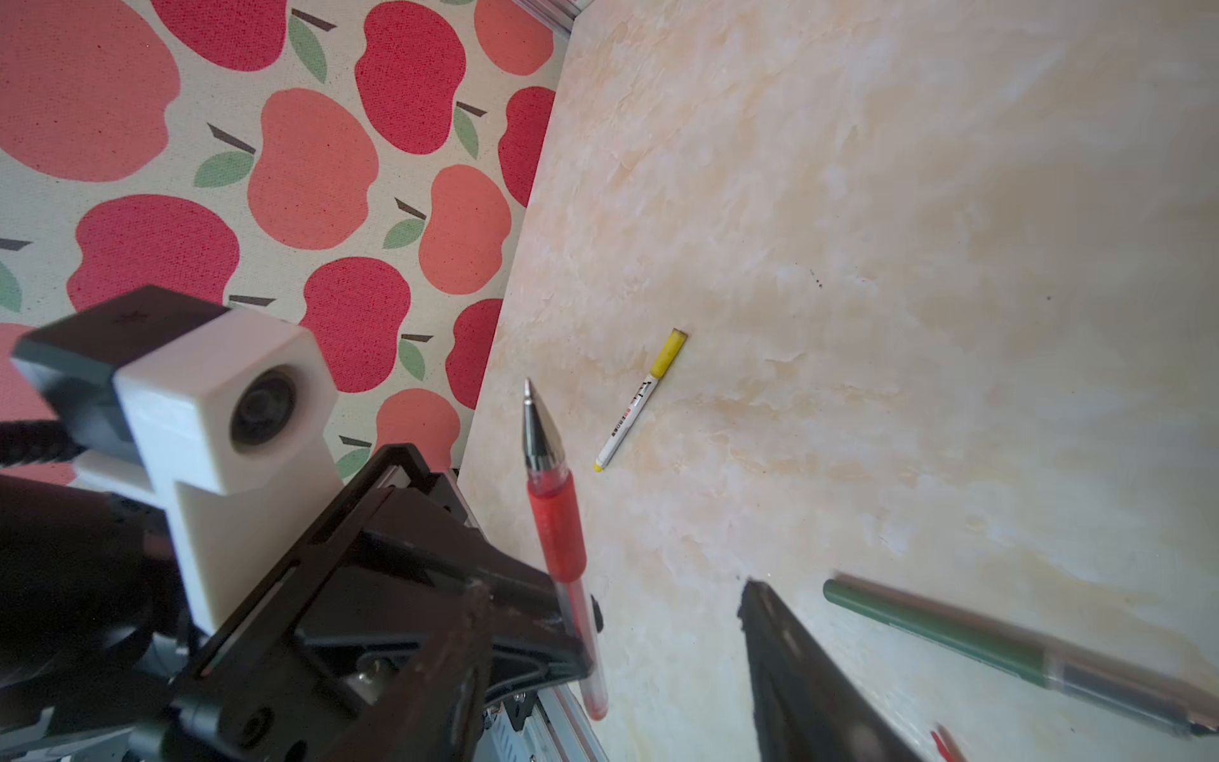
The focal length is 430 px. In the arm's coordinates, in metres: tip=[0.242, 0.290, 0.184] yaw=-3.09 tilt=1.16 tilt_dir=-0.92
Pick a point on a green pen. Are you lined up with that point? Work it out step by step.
Green pen: at (1039, 665)
Where the gripper would land, going straight down: (911, 575)
Gap right in the image ≈ 0.037 m
Gap up in the image ≈ -0.025 m
Image right, in the arm's axes = (cos(yaw), sin(yaw)) = (cos(-3.09), sin(-3.09)) = (-0.999, -0.052)
Image up, in the arm's axes = (-sin(yaw), cos(yaw)) = (0.052, -0.999)
Move = gap right * image right + gap up * image up = 0.037 * (-0.999, -0.052) + (-0.025) * (0.052, -0.999) = (-0.038, 0.023) m
Goal = tip + move = (0.242, 0.290) + (-0.038, 0.023) = (0.204, 0.313) m
Distance to move = sqrt((-0.038)^2 + 0.023^2) = 0.044 m
Lined up (within 0.02 m)? 0.044 >= 0.02, so no
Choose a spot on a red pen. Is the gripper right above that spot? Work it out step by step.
Red pen: at (552, 485)
Where the gripper would land, going straight down: (911, 575)
Gap right in the image ≈ 0.004 m
Gap up in the image ≈ 0.023 m
Image right, in the arm's axes = (cos(yaw), sin(yaw)) = (cos(-3.09), sin(-3.09)) = (-0.999, -0.052)
Image up, in the arm's axes = (-sin(yaw), cos(yaw)) = (0.052, -0.999)
Move = gap right * image right + gap up * image up = 0.004 * (-0.999, -0.052) + 0.023 * (0.052, -0.999) = (-0.003, -0.023) m
Goal = tip + move = (0.242, 0.290) + (-0.003, -0.023) = (0.239, 0.267) m
Distance to move = sqrt((-0.003)^2 + (-0.023)^2) = 0.023 m
Lined up (within 0.02 m)? 0.023 >= 0.02, so no
